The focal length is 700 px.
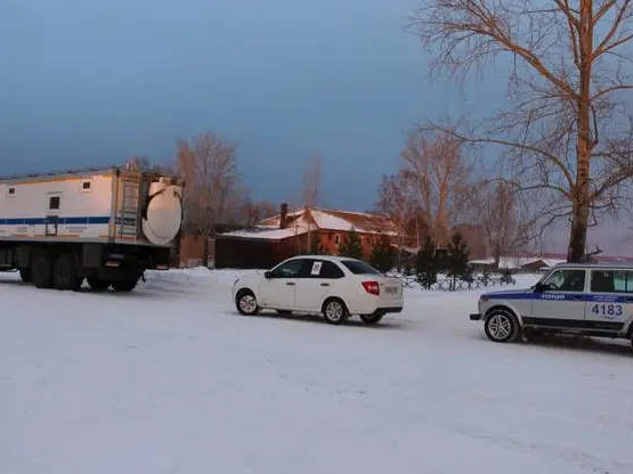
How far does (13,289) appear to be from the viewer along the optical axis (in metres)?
23.0

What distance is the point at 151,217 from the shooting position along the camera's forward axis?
869 inches

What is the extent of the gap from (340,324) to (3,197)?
614 inches

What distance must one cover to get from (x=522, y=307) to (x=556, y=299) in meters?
0.68

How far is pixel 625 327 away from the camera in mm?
12470

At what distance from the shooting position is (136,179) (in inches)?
868

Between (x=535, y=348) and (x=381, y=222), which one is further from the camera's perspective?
(x=381, y=222)

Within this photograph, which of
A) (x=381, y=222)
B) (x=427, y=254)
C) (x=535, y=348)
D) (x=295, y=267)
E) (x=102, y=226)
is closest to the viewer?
(x=535, y=348)

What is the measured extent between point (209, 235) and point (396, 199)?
15.3 meters

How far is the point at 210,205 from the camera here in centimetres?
6098

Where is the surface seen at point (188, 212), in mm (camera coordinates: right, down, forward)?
(-10664, -2047, 58794)

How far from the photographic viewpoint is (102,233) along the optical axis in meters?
21.6

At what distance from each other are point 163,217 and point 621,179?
1336cm

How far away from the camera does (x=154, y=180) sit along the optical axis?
22.4 metres

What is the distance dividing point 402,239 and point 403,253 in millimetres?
1840

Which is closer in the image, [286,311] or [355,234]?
[286,311]

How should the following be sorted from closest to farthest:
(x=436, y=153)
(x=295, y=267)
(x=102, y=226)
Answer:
(x=295, y=267) < (x=102, y=226) < (x=436, y=153)

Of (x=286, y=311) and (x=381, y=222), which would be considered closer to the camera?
(x=286, y=311)

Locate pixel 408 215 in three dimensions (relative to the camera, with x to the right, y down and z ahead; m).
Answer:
(6.95, -1.59, 52.85)

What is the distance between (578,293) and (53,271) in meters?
17.3

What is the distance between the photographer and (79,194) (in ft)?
73.9

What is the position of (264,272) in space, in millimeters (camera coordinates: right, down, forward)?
(-1301, 892, 17459)

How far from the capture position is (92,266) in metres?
21.7
